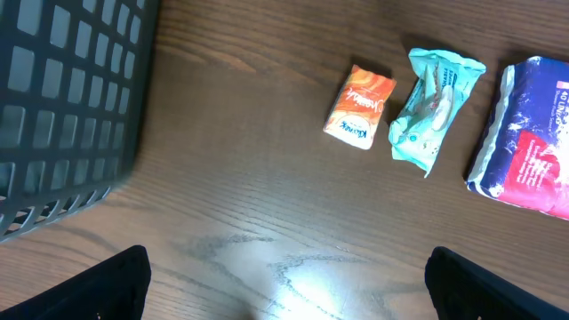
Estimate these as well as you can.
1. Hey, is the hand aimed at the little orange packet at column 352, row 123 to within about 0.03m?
nope
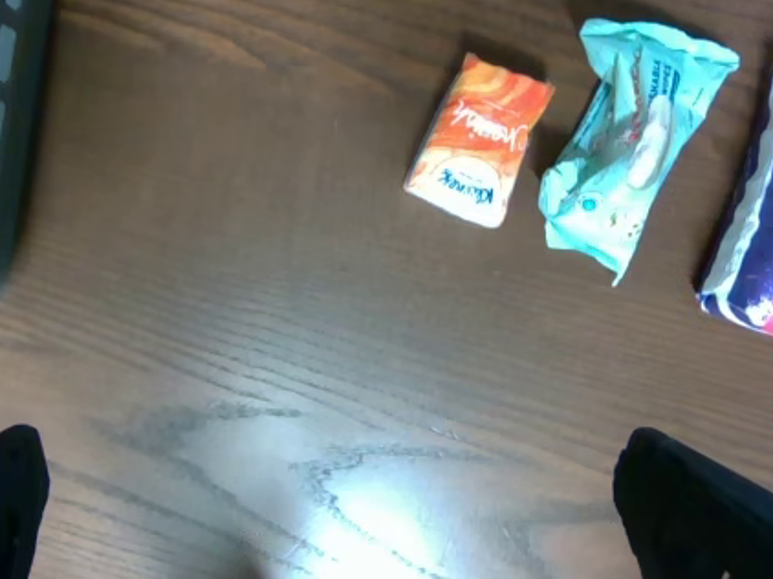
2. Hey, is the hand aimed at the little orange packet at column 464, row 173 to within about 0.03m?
nope
